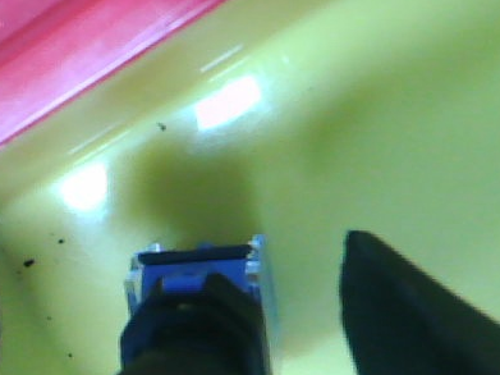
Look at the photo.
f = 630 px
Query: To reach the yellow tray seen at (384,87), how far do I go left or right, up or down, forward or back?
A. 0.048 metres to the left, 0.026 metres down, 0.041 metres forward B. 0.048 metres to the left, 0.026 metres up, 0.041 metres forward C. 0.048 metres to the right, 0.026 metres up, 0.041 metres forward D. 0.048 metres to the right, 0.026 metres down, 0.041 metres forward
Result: C
